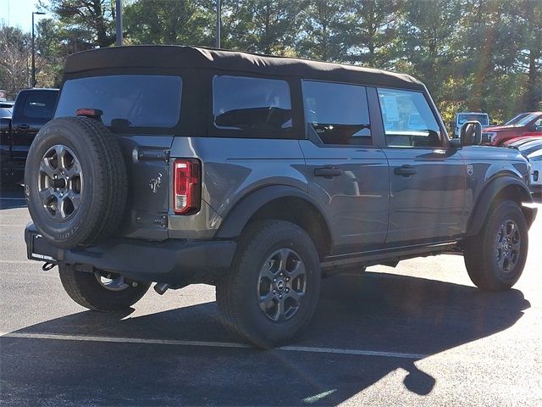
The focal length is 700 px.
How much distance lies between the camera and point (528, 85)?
38.7m

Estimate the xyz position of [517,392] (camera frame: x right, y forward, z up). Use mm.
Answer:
(1430, 4039, -1092)

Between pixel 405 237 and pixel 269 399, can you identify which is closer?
pixel 269 399

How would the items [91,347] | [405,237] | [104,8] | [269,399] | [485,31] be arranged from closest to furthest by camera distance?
[269,399], [91,347], [405,237], [485,31], [104,8]

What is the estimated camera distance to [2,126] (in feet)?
46.4

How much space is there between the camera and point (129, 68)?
474 cm

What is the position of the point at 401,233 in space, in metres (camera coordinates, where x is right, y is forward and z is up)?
(1.08, 5.74, -0.25)

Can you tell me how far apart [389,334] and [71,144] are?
8.76 ft

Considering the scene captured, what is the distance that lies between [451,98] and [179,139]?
37.9 m

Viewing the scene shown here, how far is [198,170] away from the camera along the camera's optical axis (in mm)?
4266

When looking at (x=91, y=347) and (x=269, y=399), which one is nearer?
(x=269, y=399)

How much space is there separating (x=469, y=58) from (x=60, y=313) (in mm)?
36368

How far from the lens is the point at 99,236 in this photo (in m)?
4.35

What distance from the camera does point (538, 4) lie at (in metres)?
38.0

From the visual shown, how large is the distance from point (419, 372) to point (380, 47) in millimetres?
39239

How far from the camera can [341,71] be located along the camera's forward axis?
17.9 feet

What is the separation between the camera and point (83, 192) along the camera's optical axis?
14.0 feet

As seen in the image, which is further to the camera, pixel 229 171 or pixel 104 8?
pixel 104 8

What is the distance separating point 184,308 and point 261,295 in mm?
1394

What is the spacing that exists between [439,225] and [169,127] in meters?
2.74

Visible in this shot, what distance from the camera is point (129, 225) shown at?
4.45 metres

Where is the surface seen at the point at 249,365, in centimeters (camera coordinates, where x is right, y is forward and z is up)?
(-14, 449, -104)

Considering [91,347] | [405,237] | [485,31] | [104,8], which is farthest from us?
[104,8]
